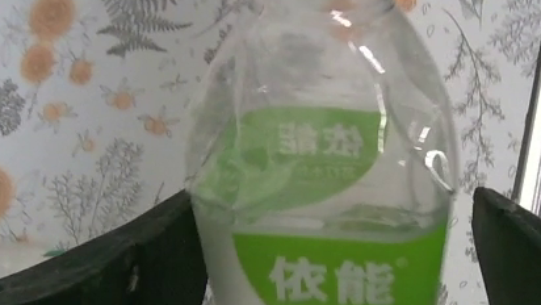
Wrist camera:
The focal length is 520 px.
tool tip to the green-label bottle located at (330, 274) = 49 mm.
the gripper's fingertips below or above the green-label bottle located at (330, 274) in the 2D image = Above.
